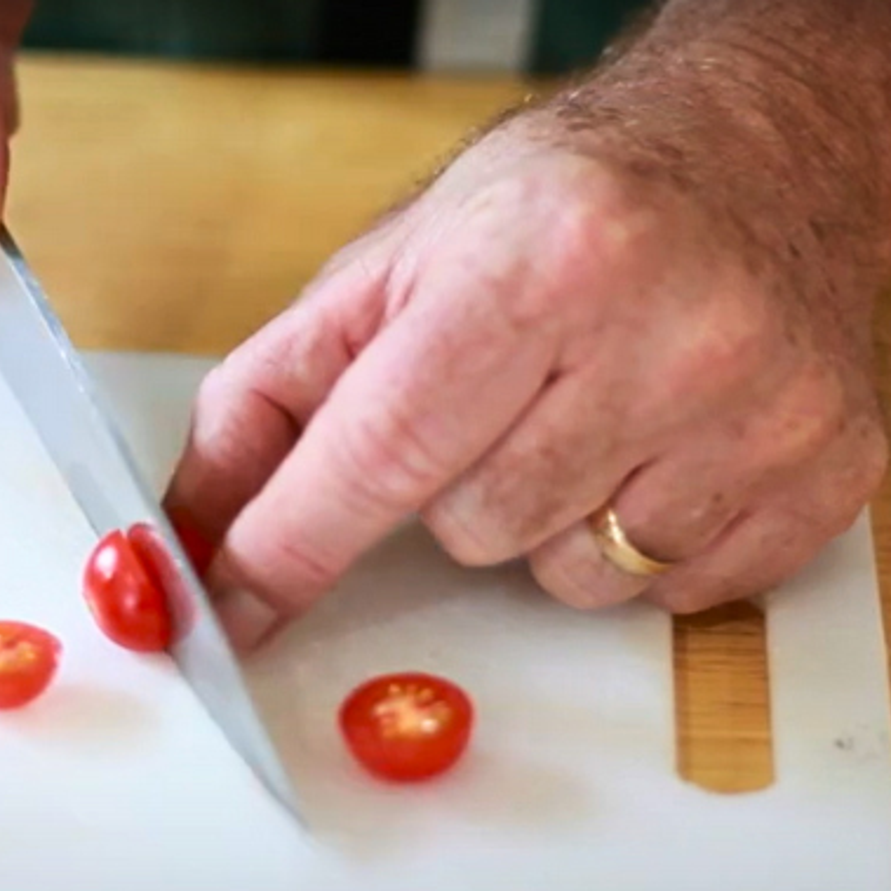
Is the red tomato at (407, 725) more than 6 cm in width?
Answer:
Nope.
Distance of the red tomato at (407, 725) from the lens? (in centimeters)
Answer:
53.9
